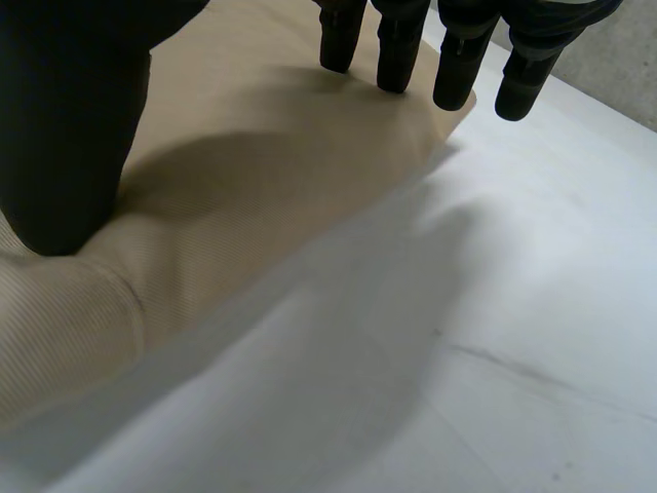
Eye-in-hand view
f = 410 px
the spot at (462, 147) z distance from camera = 10.1 in
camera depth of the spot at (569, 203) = 9.5 in
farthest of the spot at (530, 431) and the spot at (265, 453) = the spot at (530, 431)
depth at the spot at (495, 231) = 7.6 in
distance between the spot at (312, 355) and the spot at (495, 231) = 4.8 in
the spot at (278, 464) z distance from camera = 3.7 in
